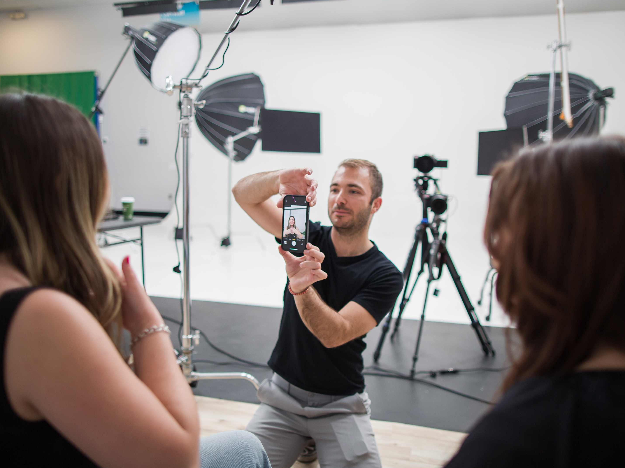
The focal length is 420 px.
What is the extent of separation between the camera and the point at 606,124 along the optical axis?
537 centimetres

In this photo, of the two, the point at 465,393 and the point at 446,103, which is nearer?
the point at 465,393

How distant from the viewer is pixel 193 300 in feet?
11.1

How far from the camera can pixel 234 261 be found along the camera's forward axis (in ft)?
15.8

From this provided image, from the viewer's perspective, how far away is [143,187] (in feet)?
24.4

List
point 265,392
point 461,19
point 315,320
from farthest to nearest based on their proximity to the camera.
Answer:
point 461,19 → point 265,392 → point 315,320

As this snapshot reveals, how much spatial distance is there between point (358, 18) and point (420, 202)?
109 inches

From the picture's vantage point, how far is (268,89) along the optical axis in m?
6.49

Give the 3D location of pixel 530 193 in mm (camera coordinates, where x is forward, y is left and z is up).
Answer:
(473, -246, 46)

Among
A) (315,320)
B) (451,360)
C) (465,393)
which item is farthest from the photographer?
(451,360)

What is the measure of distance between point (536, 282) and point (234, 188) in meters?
1.24

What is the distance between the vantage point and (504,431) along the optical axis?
42 cm

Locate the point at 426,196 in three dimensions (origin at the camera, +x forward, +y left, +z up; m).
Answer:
(2.34, -0.63, 0.21)

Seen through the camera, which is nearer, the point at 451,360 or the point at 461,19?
the point at 451,360

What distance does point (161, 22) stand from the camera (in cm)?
244

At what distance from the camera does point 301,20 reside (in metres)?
6.12

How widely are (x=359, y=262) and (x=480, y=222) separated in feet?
16.2

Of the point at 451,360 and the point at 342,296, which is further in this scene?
the point at 451,360

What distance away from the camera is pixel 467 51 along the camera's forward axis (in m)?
5.77

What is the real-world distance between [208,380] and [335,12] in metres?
5.41

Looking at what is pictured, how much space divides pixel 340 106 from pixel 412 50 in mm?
1274

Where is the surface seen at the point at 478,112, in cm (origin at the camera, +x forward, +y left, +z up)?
(581, -230, 170)

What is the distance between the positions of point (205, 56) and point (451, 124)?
12.9ft
